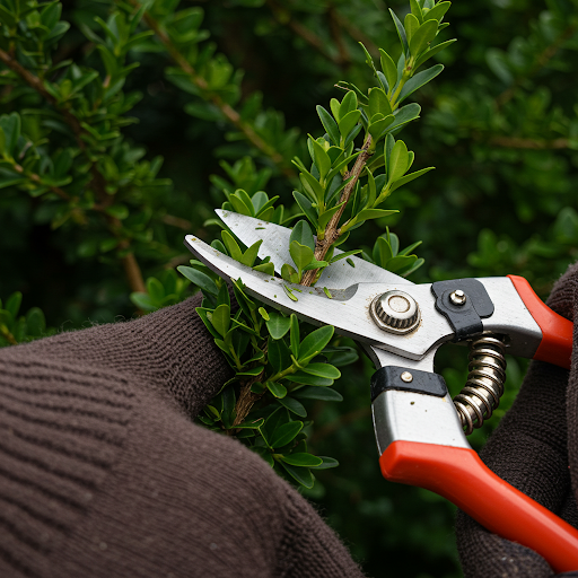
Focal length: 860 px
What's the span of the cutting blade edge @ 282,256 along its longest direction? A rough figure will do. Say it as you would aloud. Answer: Six centimetres
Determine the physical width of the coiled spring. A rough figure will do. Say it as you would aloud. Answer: One centimetre
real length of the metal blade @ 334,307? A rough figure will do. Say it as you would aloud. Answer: Nine centimetres
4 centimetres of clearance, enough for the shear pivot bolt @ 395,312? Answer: Yes
